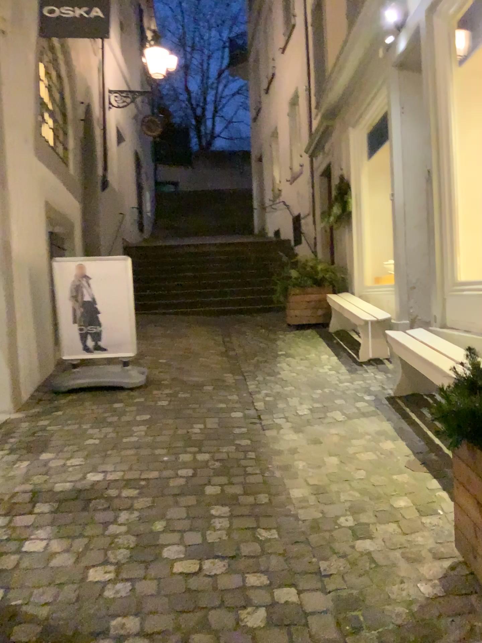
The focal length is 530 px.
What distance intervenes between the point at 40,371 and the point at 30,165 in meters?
1.77

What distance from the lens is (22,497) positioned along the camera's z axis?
2621mm

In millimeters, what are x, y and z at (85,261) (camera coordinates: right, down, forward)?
(-1318, -454, 4551)

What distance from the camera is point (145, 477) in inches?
111

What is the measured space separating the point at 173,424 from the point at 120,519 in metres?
1.26

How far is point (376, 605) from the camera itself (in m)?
1.83

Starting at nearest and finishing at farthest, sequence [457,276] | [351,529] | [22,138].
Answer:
1. [351,529]
2. [457,276]
3. [22,138]

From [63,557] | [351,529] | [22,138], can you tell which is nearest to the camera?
[63,557]

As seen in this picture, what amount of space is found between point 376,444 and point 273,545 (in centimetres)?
112

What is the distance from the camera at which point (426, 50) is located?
3.90 m

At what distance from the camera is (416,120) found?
4578mm

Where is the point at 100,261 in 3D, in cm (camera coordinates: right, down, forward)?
(-119, -45, 456)

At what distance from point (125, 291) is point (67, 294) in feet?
1.60

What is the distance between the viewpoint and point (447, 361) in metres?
3.09

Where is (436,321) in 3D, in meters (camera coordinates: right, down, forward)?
(1.43, 0.05, 3.87)

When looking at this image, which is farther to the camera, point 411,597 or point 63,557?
point 63,557

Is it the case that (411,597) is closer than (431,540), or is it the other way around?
(411,597)

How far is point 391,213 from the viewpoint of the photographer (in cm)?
496

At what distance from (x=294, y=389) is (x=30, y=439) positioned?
6.70 ft

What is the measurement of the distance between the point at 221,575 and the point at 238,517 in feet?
1.41

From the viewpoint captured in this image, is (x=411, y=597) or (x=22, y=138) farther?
(x=22, y=138)

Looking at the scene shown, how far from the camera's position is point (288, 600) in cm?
188

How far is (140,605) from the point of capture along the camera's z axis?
1.84 metres
